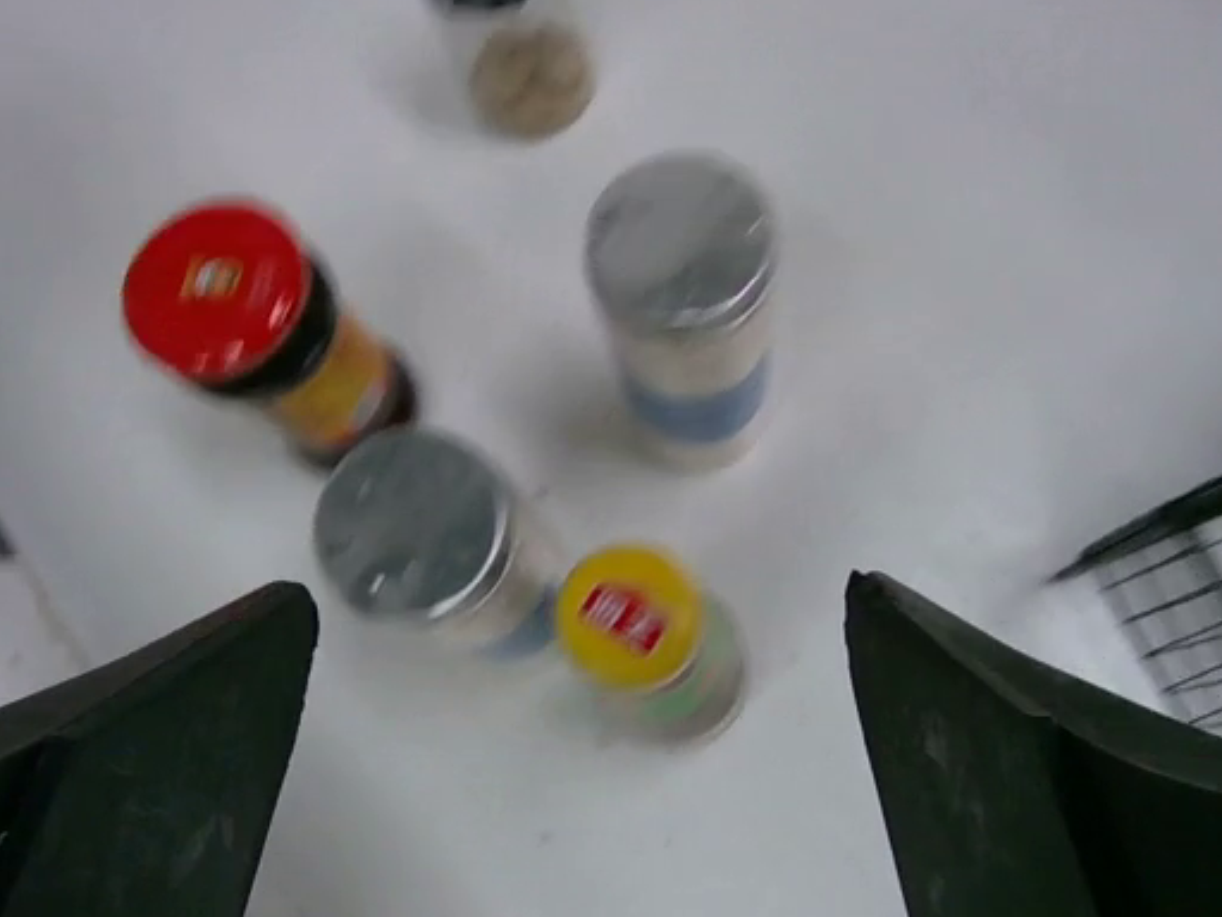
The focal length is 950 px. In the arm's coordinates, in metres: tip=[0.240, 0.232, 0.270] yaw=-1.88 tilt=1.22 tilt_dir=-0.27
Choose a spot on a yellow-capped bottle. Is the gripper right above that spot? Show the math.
Yellow-capped bottle: pixel (657, 645)
Spot straight below the gripper: (636, 675)
Gap right in the picture ≈ 0.005 m
Gap up in the picture ≈ 0.007 m
Picture right, in the arm's axes = (cos(yaw), sin(yaw)) = (cos(-1.88), sin(-1.88)) = (-0.304, -0.953)
Picture up, in the arm's axes = (-sin(yaw), cos(yaw)) = (0.953, -0.304)
Move = gap right · picture right + gap up · picture up = 0.005 · (-0.304, -0.953) + 0.007 · (0.953, -0.304) = (0.005, -0.007) m
Goal = tip + move = (0.240, 0.232) + (0.005, -0.007) = (0.245, 0.225) m
Length of the move = √(0.005² + (-0.007)²) = 0.009 m
Lined up (within 0.02 m)? 0.009 < 0.02, so yes
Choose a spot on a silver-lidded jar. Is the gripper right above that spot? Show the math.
Silver-lidded jar: pixel (683, 228)
Spot straight below the gripper: (636, 675)
Gap right in the picture ≈ 0.016 m
Gap up in the picture ≈ 0.130 m
Picture right, in the arm's axes = (cos(yaw), sin(yaw)) = (cos(-1.88), sin(-1.88)) = (-0.304, -0.953)
Picture up, in the arm's axes = (-sin(yaw), cos(yaw)) = (0.953, -0.304)
Move = gap right · picture right + gap up · picture up = 0.016 · (-0.304, -0.953) + 0.130 · (0.953, -0.304) = (0.119, -0.055) m
Goal = tip + move = (0.240, 0.232) + (0.119, -0.055) = (0.359, 0.177) m
Length of the move = √(0.119² + (-0.055)²) = 0.131 m
Lined up (within 0.02 m)? 0.131 ≥ 0.02, so no
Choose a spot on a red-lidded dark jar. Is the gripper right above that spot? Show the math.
Red-lidded dark jar: pixel (232, 306)
Spot straight below the gripper: (636, 675)
Gap right in the picture ≈ -0.134 m
Gap up in the picture ≈ 0.126 m
Picture right, in the arm's axes = (cos(yaw), sin(yaw)) = (cos(-1.88), sin(-1.88)) = (-0.304, -0.953)
Picture up, in the arm's axes = (-sin(yaw), cos(yaw)) = (0.953, -0.304)
Move = gap right · picture right + gap up · picture up = -0.134 · (-0.304, -0.953) + 0.126 · (0.953, -0.304) = (0.161, 0.089) m
Goal = tip + move = (0.240, 0.232) + (0.161, 0.089) = (0.401, 0.321) m
Length of the move = √(0.161² + 0.089²) = 0.184 m
Lined up (within 0.02 m)? 0.184 ≥ 0.02, so no
